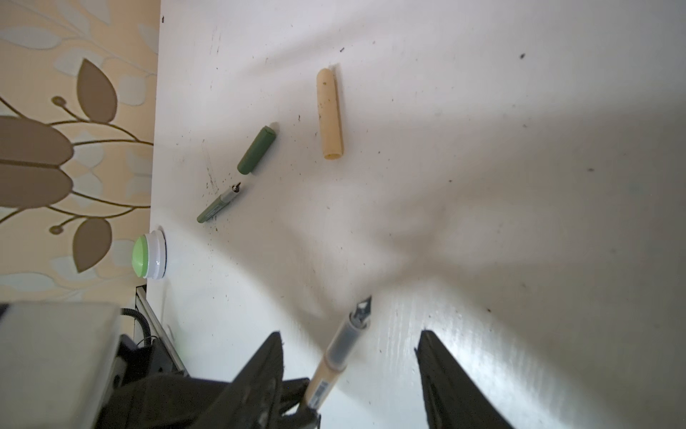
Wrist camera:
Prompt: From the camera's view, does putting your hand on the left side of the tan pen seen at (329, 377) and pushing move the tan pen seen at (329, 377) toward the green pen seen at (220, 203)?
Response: no

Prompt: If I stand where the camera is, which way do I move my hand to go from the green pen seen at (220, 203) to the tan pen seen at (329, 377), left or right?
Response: right

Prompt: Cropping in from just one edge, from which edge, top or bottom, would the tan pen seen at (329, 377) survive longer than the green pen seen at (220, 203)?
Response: top

